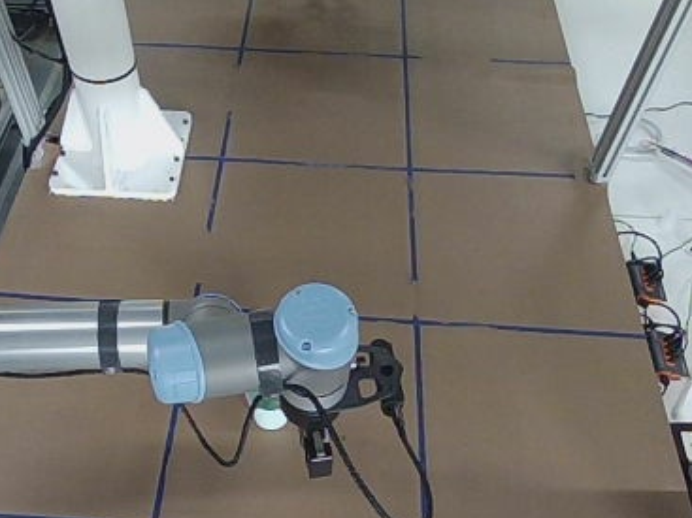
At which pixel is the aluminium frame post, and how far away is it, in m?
(662, 53), 1.184 m
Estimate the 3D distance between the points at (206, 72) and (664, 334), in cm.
114.8
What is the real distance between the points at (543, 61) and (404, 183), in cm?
57.4
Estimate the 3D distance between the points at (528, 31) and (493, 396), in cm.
111.0
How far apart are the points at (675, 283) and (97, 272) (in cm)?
115.6
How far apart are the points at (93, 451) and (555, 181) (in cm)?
105.8
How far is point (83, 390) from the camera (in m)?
1.16
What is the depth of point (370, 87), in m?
1.63
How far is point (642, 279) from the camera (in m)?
1.38
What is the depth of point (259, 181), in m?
1.45
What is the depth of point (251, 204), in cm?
140.3
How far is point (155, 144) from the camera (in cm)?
142.7
